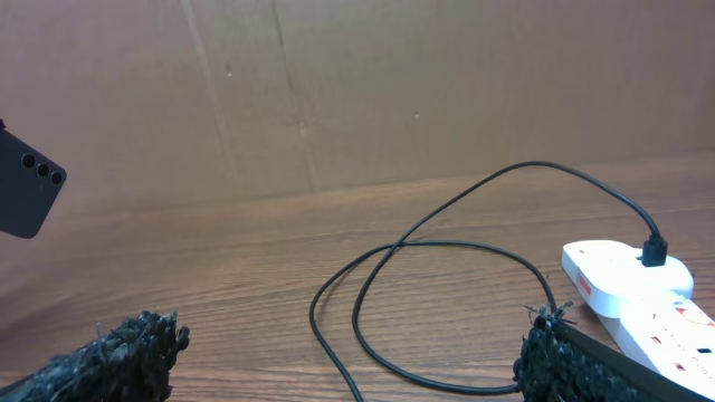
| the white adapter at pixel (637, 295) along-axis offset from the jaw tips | 139 mm. |
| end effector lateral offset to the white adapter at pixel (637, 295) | Right: 205 mm. |
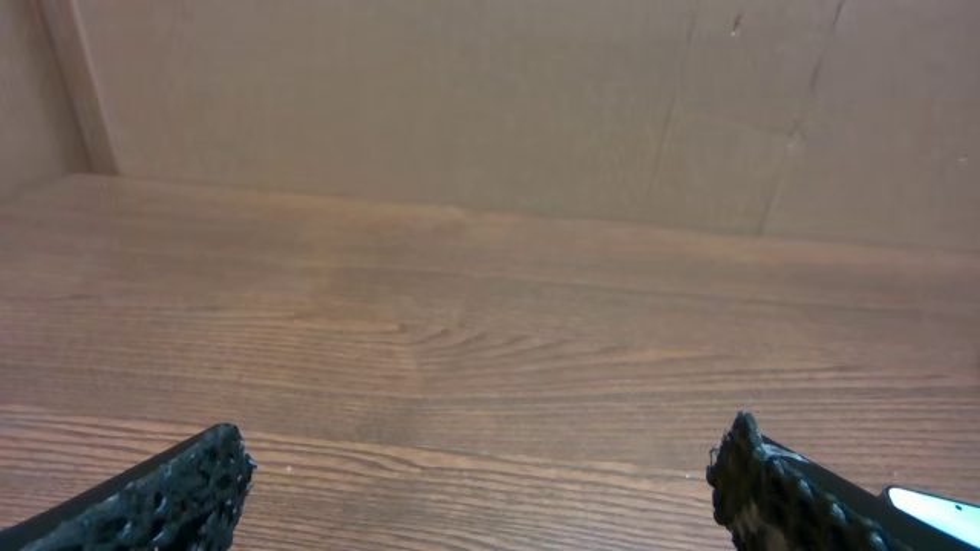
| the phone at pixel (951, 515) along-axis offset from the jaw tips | 119 mm. |
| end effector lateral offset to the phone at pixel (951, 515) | Right: 258 mm. |
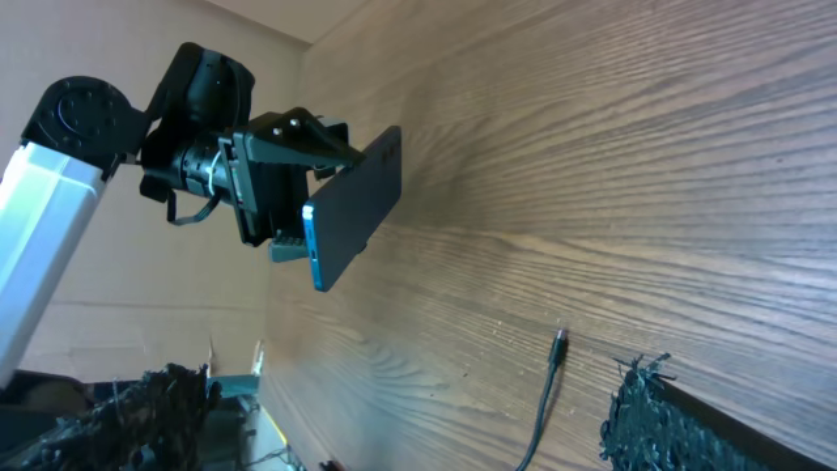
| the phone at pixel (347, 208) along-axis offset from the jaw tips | 220 mm. |
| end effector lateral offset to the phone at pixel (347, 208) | Left: 51 mm. |
